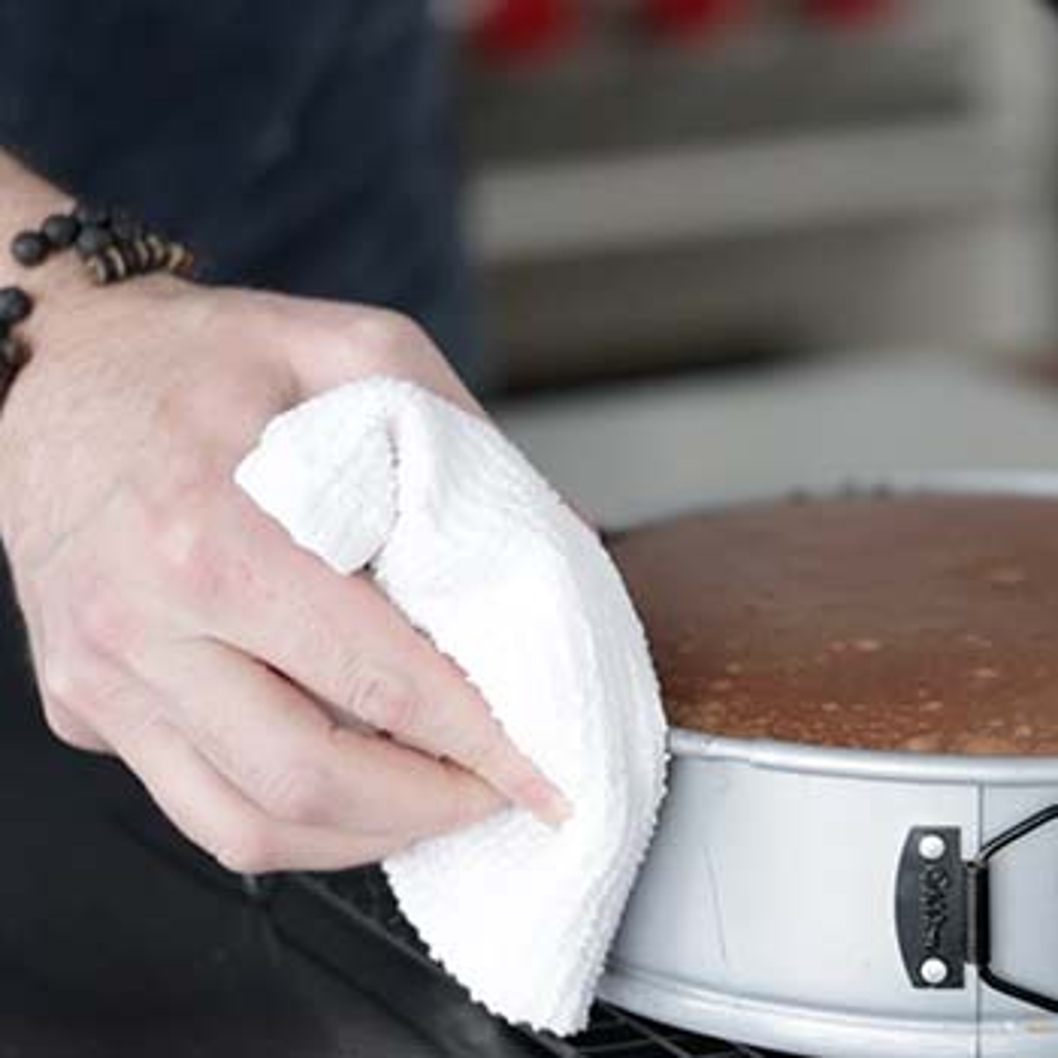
### Roughly how far is the browned cheesecake top at [1023, 624] from the textured waffle towel at [515, 654] in the actual scene? Tell me briefly.
It's about 16.1 centimeters.

